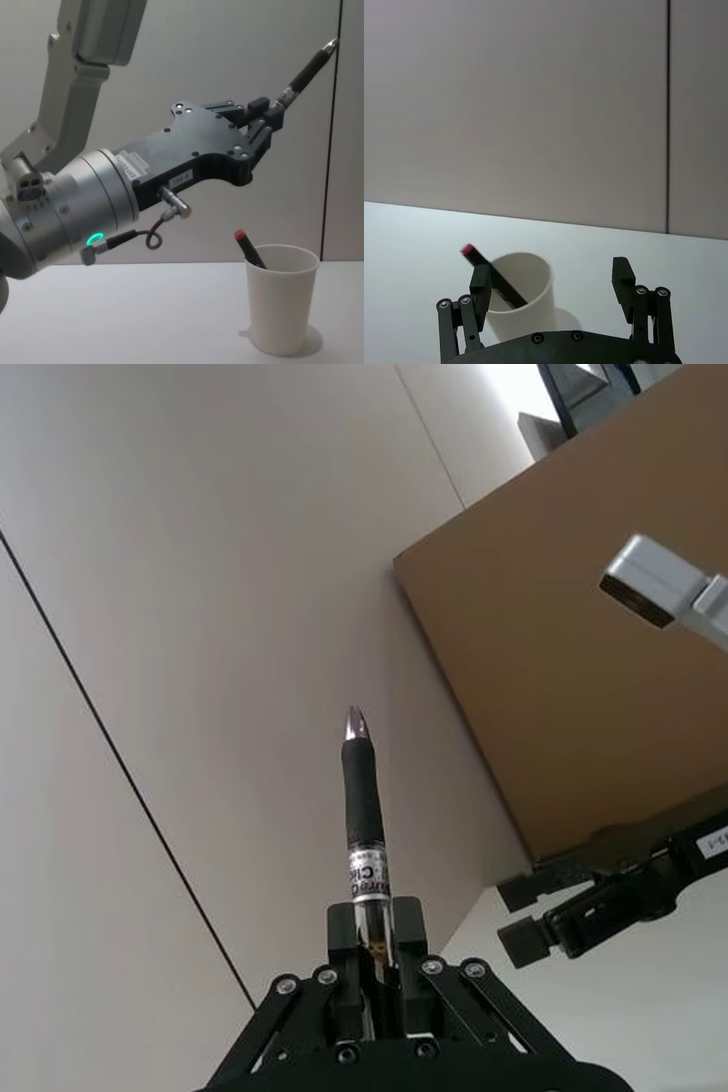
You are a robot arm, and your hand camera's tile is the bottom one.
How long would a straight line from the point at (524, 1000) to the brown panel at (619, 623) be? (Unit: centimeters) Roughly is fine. 50 centimeters
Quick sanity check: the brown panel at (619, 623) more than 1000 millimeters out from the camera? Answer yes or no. no
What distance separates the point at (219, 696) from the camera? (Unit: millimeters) 625 millimeters
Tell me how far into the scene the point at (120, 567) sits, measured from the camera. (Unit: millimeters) 575 millimeters
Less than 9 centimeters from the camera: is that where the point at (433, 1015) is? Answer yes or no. no
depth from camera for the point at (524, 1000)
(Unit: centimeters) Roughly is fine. 60 centimeters
